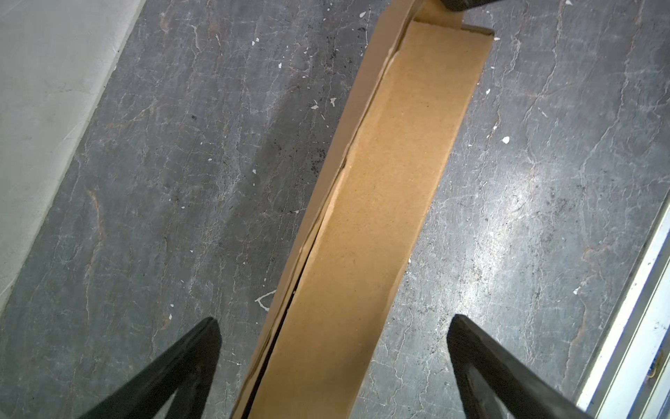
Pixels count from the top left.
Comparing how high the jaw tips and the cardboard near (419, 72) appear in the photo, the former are lower.
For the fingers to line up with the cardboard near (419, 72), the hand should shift 45 mm right.
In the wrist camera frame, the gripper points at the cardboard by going up.
